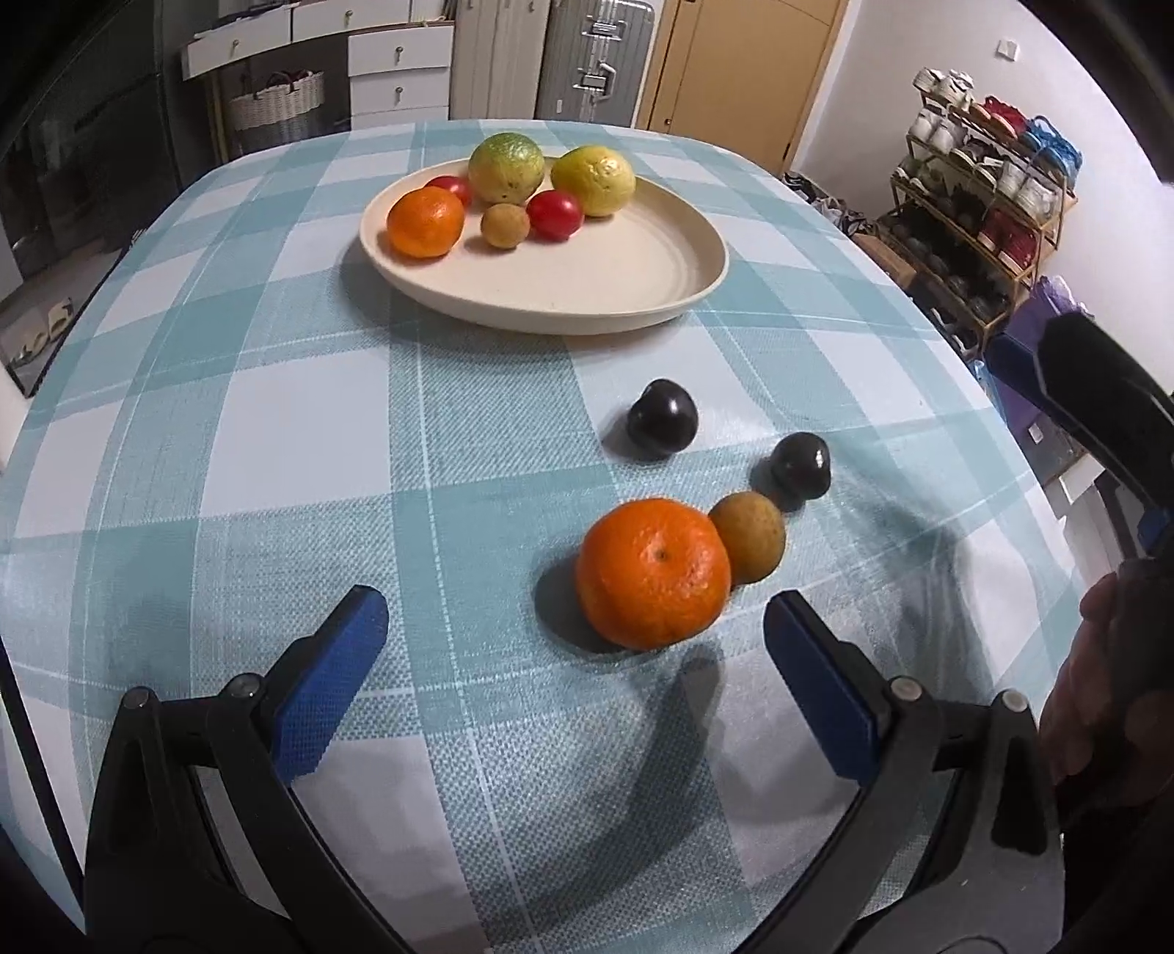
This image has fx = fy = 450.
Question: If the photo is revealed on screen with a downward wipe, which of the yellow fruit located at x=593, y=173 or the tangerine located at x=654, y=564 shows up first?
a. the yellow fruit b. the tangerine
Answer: a

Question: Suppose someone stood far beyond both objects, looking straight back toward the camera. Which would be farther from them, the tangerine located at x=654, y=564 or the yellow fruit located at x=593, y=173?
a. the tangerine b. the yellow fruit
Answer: a

